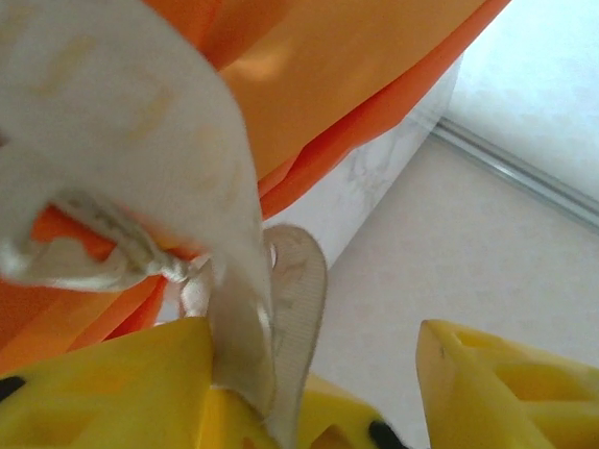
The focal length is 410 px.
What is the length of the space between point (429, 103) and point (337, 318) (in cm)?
36.8

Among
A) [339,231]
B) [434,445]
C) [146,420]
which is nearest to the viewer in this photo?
[146,420]

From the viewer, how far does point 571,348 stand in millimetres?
618

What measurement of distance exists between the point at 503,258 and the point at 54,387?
710 millimetres

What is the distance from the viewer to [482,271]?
66.7 cm

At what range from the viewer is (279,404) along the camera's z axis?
3.51 inches

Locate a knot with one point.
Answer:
(174,269)

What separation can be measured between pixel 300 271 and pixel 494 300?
0.652 m

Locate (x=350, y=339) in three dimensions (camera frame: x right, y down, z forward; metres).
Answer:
(0.084, 0.188, 0.675)

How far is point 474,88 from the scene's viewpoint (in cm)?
59.9

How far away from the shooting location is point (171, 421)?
2.90 inches

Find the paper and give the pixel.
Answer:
(344, 58)

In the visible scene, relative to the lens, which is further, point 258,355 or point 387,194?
point 387,194

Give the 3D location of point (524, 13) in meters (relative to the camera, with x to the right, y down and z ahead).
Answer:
(0.250, -0.236, 0.436)

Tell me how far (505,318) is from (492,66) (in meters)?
0.387

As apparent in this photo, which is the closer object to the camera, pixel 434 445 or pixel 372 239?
pixel 434 445

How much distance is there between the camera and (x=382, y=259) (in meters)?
0.697

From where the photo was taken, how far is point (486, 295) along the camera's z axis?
65.7 cm

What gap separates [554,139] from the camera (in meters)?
0.577
